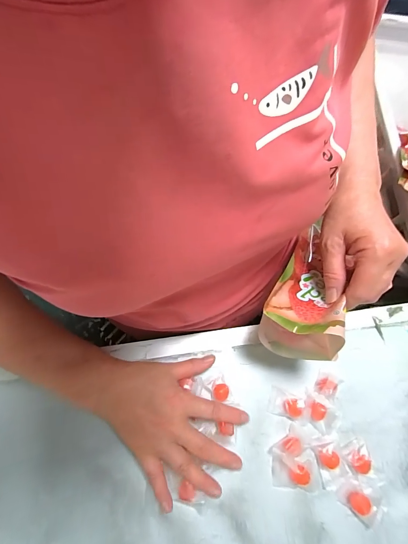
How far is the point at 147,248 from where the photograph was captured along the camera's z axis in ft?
0.71

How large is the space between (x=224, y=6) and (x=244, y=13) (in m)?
0.01

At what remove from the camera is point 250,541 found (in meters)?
0.32

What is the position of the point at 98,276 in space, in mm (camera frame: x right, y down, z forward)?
(-81, 3, 219)

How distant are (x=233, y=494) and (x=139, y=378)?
17.7cm

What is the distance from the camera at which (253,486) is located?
1.115ft

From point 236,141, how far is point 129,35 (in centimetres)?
7.6

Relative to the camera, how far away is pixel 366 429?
365 mm

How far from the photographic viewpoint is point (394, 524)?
32.5 centimetres

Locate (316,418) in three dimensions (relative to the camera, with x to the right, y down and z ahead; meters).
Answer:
(0.140, 0.181, 0.357)

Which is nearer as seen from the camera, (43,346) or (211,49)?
(211,49)

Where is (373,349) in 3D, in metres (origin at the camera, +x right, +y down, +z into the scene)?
(0.234, 0.107, 0.397)

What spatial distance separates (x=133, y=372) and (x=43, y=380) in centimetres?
9.2

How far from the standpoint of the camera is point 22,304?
1.054ft

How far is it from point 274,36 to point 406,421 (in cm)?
44.1

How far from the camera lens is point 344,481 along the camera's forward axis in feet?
1.12

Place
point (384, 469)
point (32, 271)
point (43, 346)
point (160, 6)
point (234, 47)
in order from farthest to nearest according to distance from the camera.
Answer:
1. point (384, 469)
2. point (43, 346)
3. point (32, 271)
4. point (234, 47)
5. point (160, 6)

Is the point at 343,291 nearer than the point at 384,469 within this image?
Yes

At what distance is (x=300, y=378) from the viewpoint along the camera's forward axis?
0.38 metres

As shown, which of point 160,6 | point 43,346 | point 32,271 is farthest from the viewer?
point 43,346

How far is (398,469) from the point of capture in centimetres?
34.8

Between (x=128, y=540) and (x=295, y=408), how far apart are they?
23.6cm

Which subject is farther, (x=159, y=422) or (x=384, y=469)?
(x=384, y=469)
